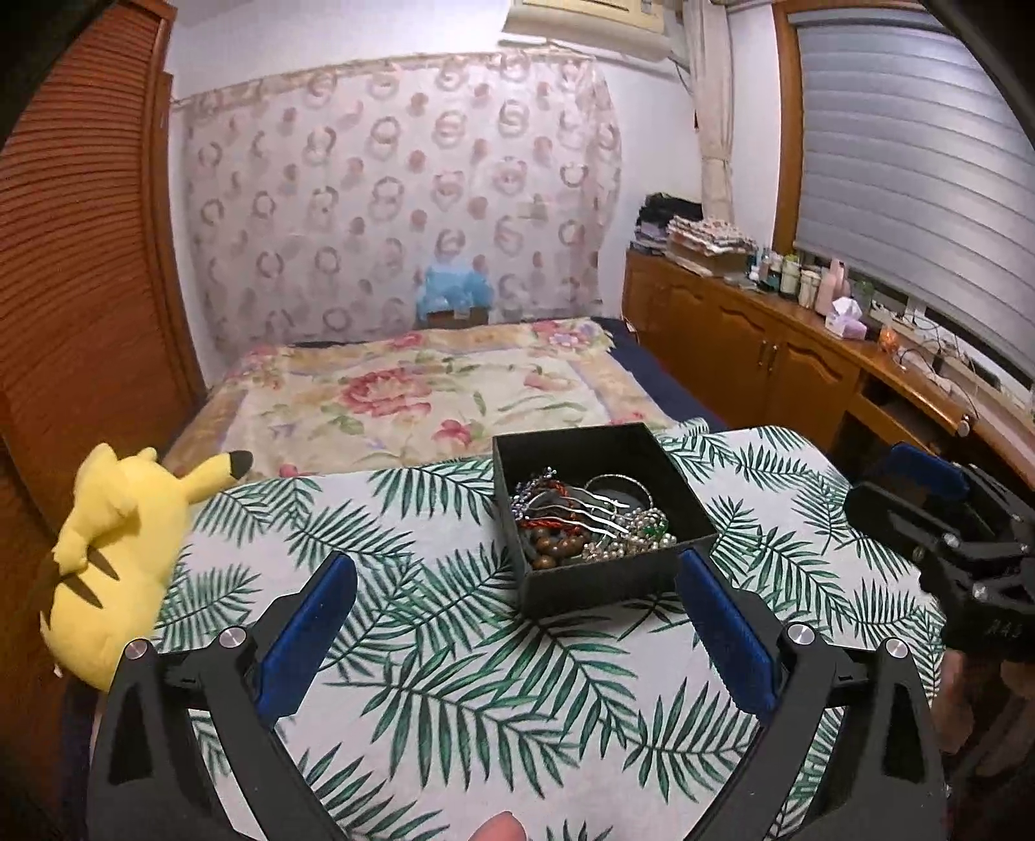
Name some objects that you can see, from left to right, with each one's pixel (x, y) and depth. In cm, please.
patterned curtain: [320, 202]; 150.9 cm
floral bedspread: [428, 396]; 105.0 cm
floral bedspread: [436, 709]; 18.8 cm
black box: [577, 455]; 32.3 cm
wooden cabinet: [810, 388]; 107.2 cm
pink bottle: [830, 288]; 107.0 cm
tissue box: [843, 321]; 94.6 cm

